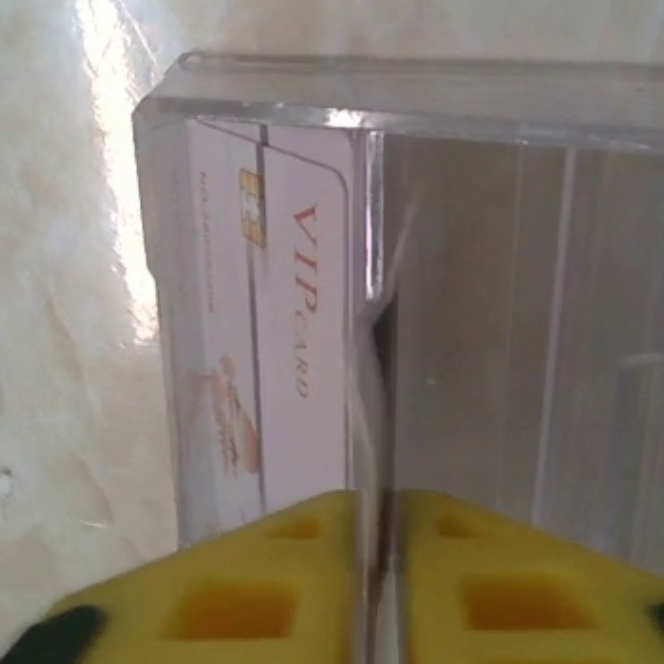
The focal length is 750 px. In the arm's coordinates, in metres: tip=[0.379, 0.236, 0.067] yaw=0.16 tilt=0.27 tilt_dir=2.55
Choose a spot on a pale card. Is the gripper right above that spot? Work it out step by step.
Pale card: at (291, 332)
Spot straight below the gripper: (431, 364)
Gap right in the image ≈ -0.025 m
Gap up in the image ≈ 0.007 m
Image right, in the arm's axes = (cos(yaw), sin(yaw)) = (cos(0.16), sin(0.16)) = (0.987, 0.159)
Image up, in the arm's axes = (-sin(yaw), cos(yaw)) = (-0.159, 0.987)
Move = gap right × image right + gap up × image up = -0.025 × (0.987, 0.159) + 0.007 × (-0.159, 0.987) = (-0.026, 0.003) m
Target = tip + move = (0.379, 0.236) + (-0.026, 0.003) = (0.353, 0.239) m
Length of the move = √((-0.026)² + 0.003²) = 0.026 m
Lined up (within 0.02 m)? 0.026 ≥ 0.02, so no
